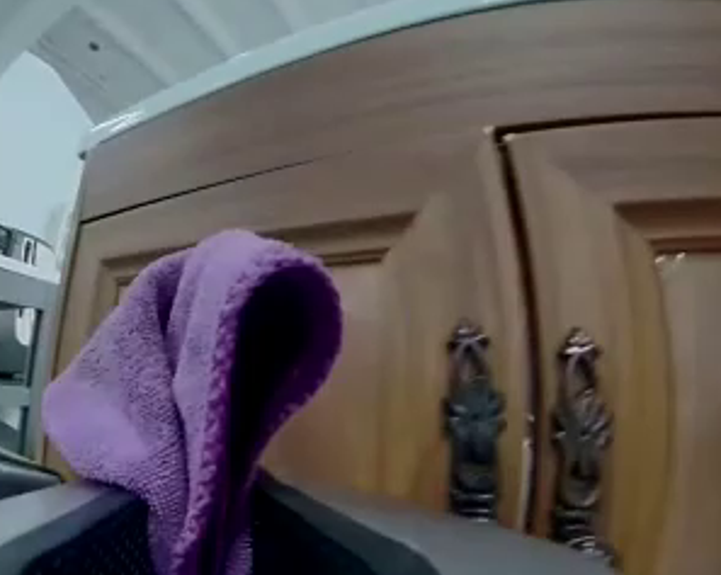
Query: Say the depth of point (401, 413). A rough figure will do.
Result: 14 cm
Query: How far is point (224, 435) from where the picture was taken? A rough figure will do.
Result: 8 cm
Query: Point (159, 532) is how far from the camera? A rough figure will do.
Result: 7 cm
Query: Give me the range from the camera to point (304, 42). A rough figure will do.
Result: 20 cm
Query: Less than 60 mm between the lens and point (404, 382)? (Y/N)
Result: N
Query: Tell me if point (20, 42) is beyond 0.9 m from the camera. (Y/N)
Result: Y
